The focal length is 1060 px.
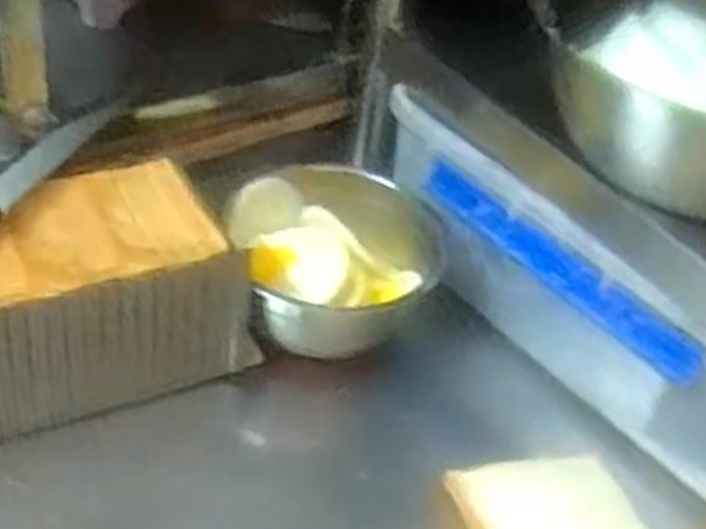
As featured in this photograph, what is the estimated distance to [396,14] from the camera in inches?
34.28

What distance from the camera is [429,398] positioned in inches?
32.37

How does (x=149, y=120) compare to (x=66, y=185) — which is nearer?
(x=66, y=185)

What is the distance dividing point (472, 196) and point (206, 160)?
0.23 meters

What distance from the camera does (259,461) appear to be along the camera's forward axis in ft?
2.58

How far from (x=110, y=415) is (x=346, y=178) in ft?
0.88

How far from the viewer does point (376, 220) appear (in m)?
0.85

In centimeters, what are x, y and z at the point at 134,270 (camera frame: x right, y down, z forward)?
(-14.5, 0.4, 69.7)

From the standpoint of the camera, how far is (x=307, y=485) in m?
0.79

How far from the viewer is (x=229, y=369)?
0.81m

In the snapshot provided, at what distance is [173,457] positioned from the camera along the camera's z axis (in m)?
0.77

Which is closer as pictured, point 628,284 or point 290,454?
point 628,284

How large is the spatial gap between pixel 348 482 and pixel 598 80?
0.35 meters

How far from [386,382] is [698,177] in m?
0.29

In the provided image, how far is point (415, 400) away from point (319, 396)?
0.07 meters

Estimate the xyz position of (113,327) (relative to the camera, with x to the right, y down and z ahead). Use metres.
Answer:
(-0.157, 0.042, 0.692)

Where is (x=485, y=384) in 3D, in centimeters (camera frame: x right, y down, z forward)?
(10.3, 9.4, 82.5)

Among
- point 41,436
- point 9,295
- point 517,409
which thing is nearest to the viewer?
point 9,295

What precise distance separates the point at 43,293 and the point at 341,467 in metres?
0.26

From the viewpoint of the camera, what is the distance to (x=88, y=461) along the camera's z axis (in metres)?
0.74

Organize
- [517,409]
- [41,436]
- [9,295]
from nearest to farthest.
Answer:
1. [9,295]
2. [41,436]
3. [517,409]

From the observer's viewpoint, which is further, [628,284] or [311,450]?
[311,450]

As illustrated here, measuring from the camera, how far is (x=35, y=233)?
0.70 meters
